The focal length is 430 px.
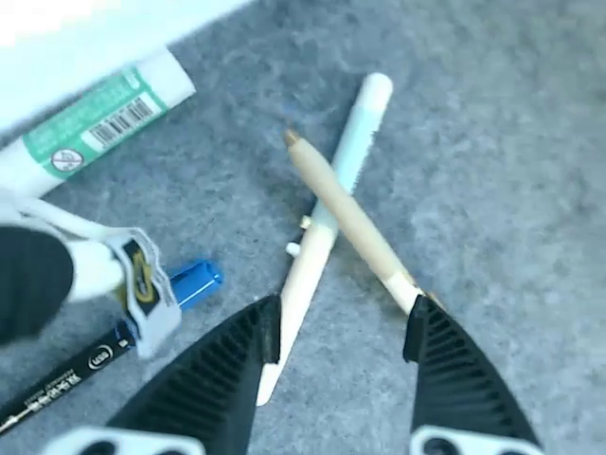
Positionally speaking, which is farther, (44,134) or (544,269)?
(544,269)

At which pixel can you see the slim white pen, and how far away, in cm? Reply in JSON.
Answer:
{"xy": [352, 152], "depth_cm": 17.2}

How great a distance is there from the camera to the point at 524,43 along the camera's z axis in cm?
18.2

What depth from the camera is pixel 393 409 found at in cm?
19.5

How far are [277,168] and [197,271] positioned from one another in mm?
53

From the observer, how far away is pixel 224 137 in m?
0.172

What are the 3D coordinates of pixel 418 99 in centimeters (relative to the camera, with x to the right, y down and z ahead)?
(4.4, -5.4, 17.9)

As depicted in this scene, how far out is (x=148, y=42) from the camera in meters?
0.165

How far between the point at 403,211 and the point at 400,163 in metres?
0.021

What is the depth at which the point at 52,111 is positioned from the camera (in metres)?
0.167

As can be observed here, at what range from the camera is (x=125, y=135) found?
16.3 cm

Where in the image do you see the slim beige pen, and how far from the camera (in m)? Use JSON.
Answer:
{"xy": [374, 245], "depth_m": 0.169}

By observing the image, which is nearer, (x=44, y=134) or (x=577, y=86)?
(x=44, y=134)

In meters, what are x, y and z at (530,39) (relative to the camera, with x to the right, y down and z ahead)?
(0.092, -0.080, 0.182)

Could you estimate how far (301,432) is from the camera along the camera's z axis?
19.2cm

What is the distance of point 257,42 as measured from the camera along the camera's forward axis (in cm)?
17.0

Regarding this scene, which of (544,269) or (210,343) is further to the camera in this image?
(544,269)

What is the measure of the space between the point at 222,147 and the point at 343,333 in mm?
94

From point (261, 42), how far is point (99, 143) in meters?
0.073
